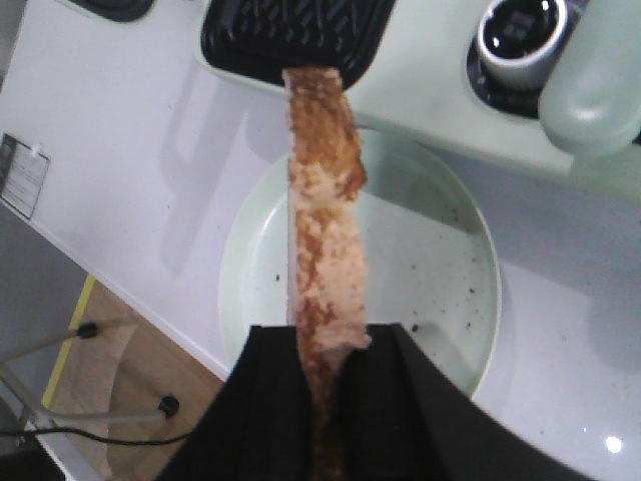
**Is the gap between the camera and the spot at [530, 126] smaller than 10 cm? Answer yes or no.**
No

**does the camera sit more than 19 cm from the spot at [107, 230]
Answer yes or no.**
Yes

**From the spot at [172, 191], how far is the spot at [211, 308]?**
10.7 cm

**Tell me the distance from the viewpoint to the spot at [303, 31].**
27.2 cm

**Report the point-to-point distance between the spot at [507, 86] and the spot at [303, 31].**
12.3 cm

**Please tell me the depth of the spot at [172, 191] as seen from the camera.**
40.9 cm

**How much distance separates the camera from the spot at [507, 86]?**
19.8 cm

**Determine whether the spot at [211, 308] is positioned at a distance of less than 67 cm from the camera. Answer yes or no.**
Yes

